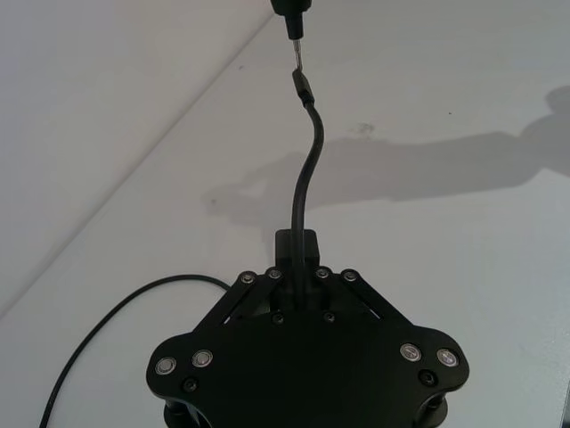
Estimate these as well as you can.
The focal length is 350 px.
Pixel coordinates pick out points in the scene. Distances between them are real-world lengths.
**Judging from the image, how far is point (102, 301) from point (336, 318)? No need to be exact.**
318 mm.

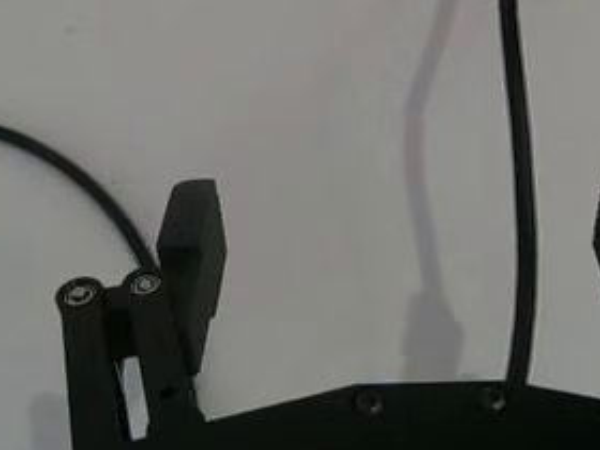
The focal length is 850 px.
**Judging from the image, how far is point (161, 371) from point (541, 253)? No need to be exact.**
146 mm.

